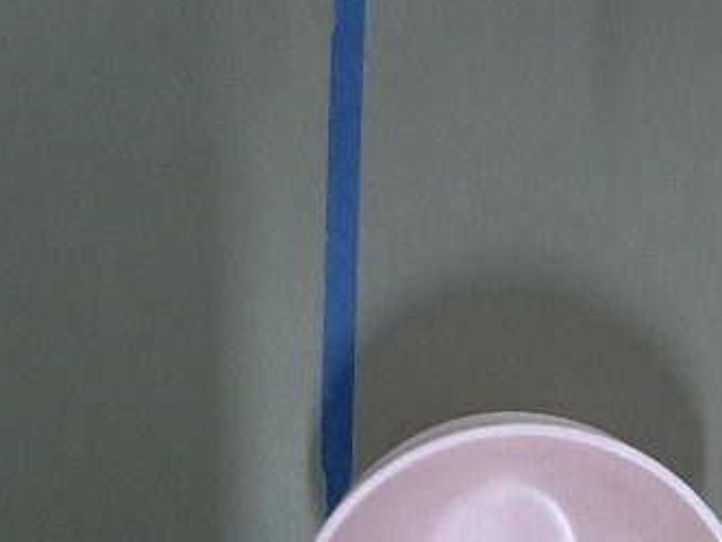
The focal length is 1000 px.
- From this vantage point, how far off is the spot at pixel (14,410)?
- Depth: 32.0 cm.
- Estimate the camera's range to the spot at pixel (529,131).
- Close to 30.0 cm.
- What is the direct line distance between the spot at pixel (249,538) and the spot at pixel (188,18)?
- About 16.4 cm.
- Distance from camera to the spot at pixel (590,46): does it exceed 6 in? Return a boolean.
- true
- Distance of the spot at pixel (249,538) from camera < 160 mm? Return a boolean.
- false
